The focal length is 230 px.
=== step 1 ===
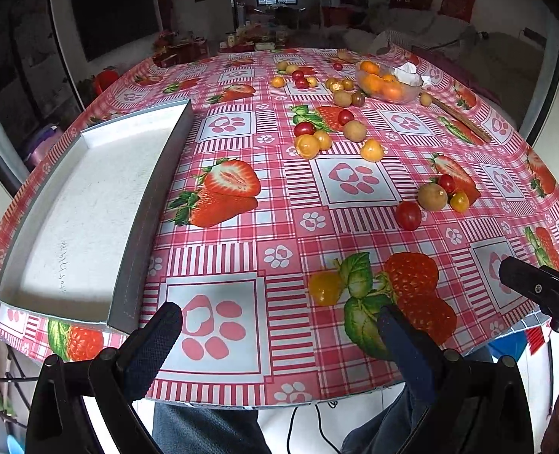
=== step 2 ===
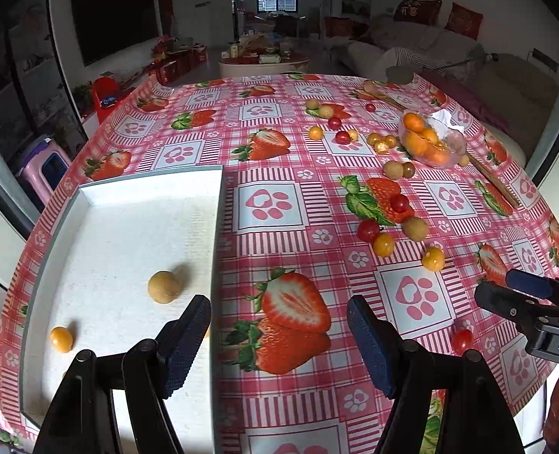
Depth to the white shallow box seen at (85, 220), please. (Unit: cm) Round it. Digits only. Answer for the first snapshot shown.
18
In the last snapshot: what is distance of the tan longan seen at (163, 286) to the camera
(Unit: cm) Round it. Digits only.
17
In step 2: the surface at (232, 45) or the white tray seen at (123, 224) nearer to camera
white tray seen at (123, 224)
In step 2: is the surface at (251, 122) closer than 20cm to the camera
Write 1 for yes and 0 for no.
0
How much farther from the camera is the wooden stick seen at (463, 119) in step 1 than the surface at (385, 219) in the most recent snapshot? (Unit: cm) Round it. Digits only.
6
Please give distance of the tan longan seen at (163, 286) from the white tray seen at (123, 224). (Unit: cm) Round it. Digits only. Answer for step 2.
12
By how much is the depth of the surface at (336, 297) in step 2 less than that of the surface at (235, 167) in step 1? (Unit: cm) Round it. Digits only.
4
